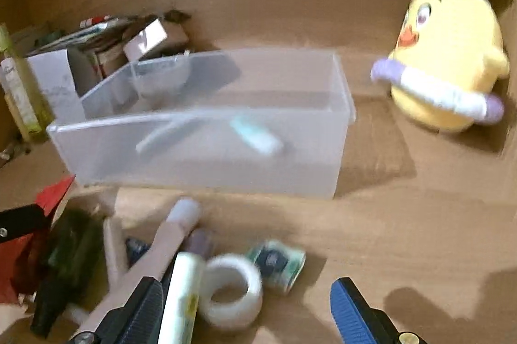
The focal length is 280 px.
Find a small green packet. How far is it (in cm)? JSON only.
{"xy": [278, 260], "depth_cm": 16.7}
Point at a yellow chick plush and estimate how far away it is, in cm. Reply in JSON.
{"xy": [448, 58], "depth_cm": 18.4}
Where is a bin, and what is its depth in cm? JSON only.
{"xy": [204, 173], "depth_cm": 22.3}
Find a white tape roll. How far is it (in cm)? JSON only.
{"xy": [232, 292], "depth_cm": 16.8}
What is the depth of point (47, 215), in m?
0.181
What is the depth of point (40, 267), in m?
0.155
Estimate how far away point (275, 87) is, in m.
0.303
